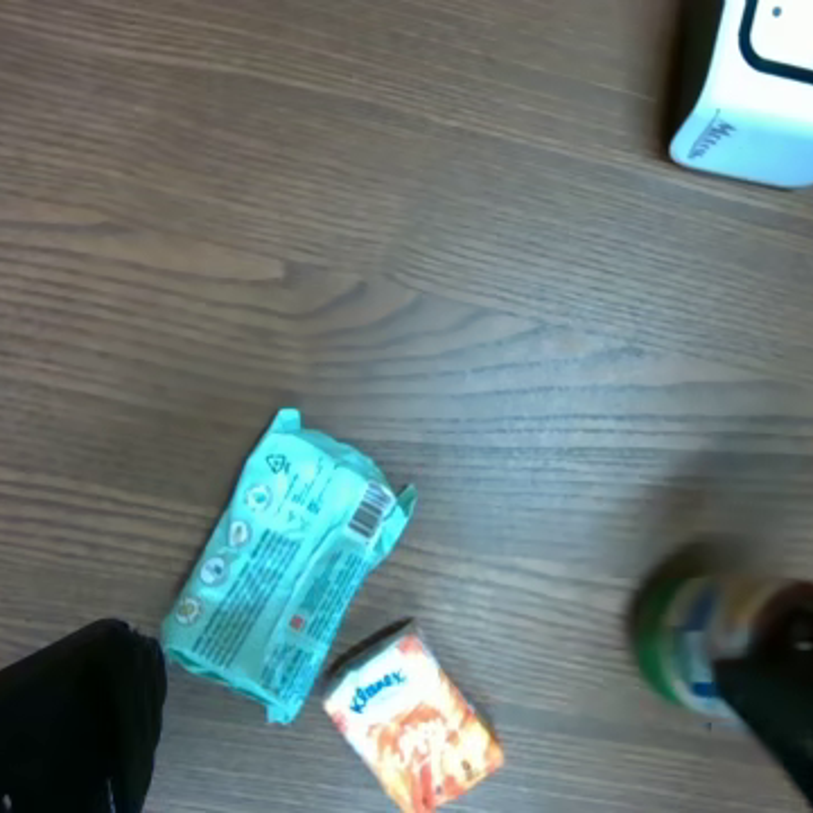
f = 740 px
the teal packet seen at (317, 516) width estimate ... 0.07 m
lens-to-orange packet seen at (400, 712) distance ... 0.33 m
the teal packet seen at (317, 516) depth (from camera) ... 0.34 m
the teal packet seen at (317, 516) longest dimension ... 0.12 m
